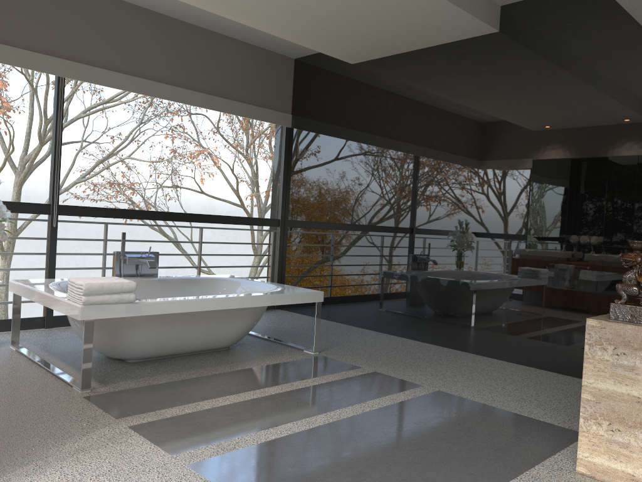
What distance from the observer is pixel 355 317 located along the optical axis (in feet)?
19.1

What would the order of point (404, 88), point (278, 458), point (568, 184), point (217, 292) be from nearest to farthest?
point (278, 458)
point (568, 184)
point (217, 292)
point (404, 88)

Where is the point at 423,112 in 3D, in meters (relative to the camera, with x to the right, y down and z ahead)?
(0.97, -1.17, 5.29)

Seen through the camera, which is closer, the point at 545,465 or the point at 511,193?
the point at 545,465

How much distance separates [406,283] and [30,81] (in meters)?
14.3

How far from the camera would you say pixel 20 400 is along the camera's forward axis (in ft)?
9.86

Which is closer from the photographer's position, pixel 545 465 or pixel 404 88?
pixel 545 465

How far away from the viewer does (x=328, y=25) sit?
15.9ft

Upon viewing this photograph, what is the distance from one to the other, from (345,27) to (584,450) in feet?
12.5

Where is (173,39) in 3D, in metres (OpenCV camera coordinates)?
(-1.46, -1.94, 5.51)

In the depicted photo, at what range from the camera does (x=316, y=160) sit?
631 cm

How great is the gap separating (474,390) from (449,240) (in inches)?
65.6

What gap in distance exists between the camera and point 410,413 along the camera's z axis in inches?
125

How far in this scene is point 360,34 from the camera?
198 inches

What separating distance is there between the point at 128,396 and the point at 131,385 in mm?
207

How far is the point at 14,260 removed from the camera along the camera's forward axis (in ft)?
19.3

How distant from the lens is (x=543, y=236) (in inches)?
174

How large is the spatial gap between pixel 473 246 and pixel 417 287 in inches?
27.5

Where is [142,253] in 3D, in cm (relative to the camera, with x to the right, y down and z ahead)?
(-154, 15, 481)

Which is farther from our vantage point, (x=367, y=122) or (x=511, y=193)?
(x=367, y=122)

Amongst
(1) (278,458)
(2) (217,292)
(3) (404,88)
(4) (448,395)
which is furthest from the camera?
(3) (404,88)

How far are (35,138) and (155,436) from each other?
4.68 meters

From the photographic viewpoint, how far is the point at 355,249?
5.85m
